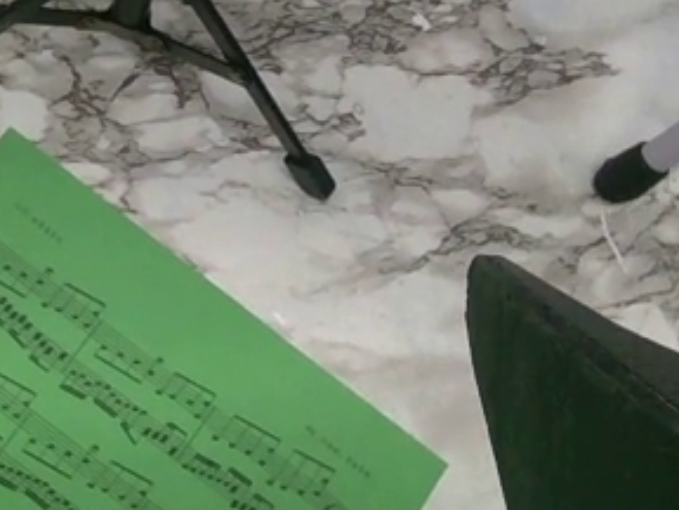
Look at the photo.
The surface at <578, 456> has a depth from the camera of 11.0 cm.
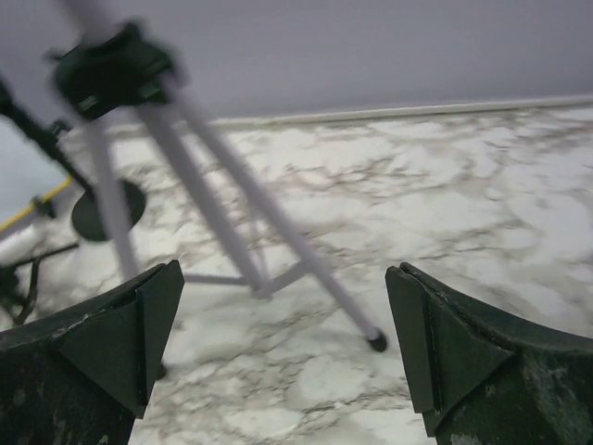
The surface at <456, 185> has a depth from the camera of 46.0 cm.
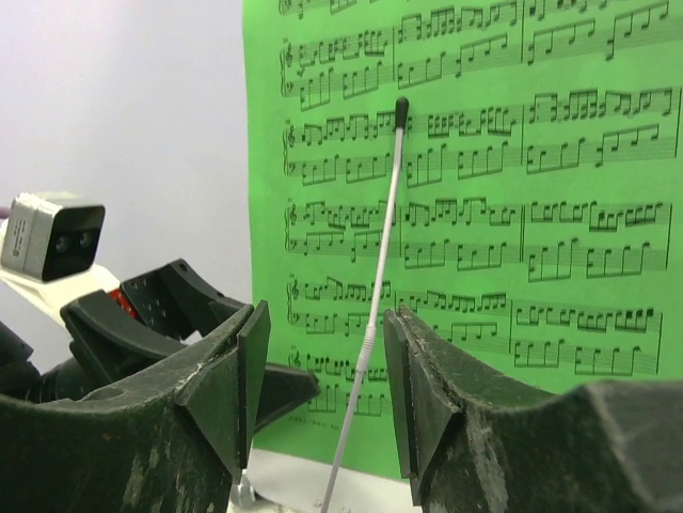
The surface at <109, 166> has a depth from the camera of 56.7 cm.
